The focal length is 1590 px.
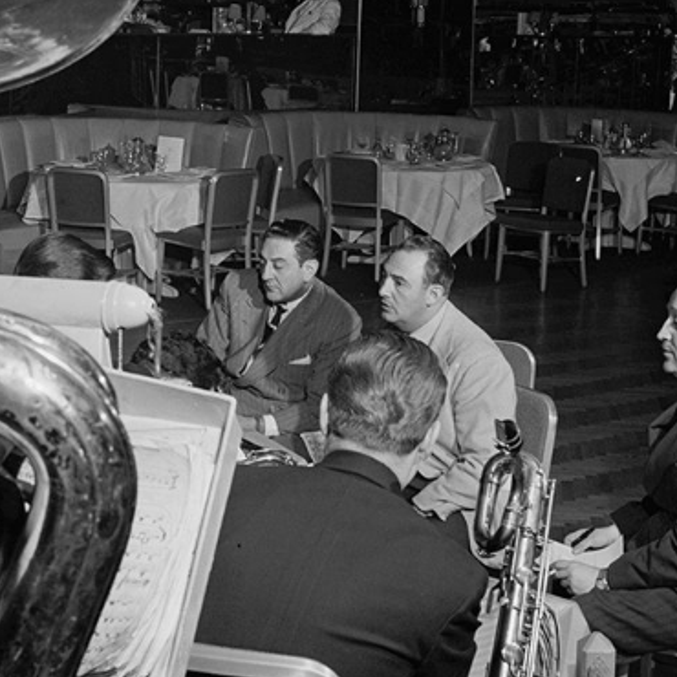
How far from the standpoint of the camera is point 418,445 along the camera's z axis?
267 centimetres

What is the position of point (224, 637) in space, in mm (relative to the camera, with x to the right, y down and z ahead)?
(-166, 434, 2317)

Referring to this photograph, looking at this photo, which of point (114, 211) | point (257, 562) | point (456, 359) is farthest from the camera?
point (114, 211)

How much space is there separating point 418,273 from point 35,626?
9.29ft

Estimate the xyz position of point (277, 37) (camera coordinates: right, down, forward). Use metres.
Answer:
(-0.48, -2.36, 12.45)

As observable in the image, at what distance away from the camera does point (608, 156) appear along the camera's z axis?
1009 cm

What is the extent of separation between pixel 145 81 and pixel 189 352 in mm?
9060

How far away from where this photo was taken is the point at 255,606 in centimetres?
231

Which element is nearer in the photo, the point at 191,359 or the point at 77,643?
the point at 77,643

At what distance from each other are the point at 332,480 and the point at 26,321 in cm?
113

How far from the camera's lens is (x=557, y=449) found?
5993 millimetres

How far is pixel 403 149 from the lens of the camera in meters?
10.2

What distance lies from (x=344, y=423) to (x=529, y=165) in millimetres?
7902

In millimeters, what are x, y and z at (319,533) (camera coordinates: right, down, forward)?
(-28, 286, 2350)

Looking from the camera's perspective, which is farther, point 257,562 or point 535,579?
point 535,579

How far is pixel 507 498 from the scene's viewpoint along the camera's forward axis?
272cm

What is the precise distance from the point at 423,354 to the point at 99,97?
9894 millimetres

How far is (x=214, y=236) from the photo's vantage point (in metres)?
8.42

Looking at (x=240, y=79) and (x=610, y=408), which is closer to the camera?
(x=610, y=408)

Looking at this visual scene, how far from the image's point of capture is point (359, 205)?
9.33 metres

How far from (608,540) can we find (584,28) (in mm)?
13026

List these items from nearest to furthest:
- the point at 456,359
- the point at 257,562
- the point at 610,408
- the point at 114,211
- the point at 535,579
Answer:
the point at 257,562 → the point at 535,579 → the point at 456,359 → the point at 610,408 → the point at 114,211

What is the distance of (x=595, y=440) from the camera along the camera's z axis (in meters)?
6.12
